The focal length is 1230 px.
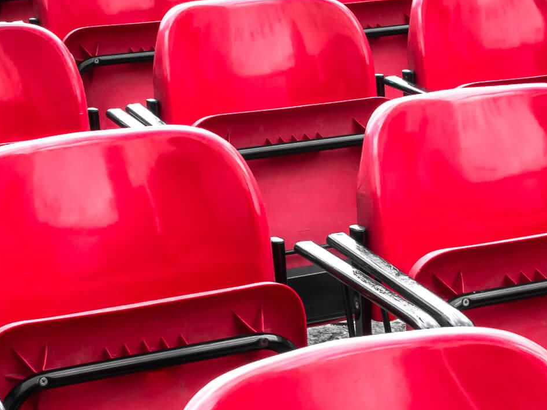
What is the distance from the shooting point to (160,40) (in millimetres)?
2824

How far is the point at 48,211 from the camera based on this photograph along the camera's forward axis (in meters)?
1.95

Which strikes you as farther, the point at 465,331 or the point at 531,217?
the point at 531,217

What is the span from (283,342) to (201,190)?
0.33m

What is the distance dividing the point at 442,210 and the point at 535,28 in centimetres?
113

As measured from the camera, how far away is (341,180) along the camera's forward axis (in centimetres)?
280

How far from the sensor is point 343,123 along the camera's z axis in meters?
2.73

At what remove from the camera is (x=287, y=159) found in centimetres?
273

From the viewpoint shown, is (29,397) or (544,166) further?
(544,166)

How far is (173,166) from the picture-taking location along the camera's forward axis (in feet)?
6.67

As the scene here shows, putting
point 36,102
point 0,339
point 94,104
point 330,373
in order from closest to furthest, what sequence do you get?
point 330,373
point 0,339
point 36,102
point 94,104

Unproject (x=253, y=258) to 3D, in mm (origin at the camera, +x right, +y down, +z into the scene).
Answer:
(-34, 90, 2054)

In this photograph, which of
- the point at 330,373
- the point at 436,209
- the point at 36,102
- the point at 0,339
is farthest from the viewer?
the point at 36,102

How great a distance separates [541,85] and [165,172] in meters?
0.74

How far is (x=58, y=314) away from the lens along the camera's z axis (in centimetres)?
193

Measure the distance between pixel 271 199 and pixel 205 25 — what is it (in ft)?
1.46

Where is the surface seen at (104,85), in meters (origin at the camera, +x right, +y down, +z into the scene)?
(-0.45, -0.32, 3.36)

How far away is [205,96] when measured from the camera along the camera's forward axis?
284 centimetres

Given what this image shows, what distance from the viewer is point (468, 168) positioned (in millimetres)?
2207

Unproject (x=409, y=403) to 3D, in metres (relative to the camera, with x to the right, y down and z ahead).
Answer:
(0.15, 0.21, 1.30)

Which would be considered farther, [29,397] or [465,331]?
[29,397]

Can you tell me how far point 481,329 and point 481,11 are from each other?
6.32 ft

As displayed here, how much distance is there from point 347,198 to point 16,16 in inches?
62.2
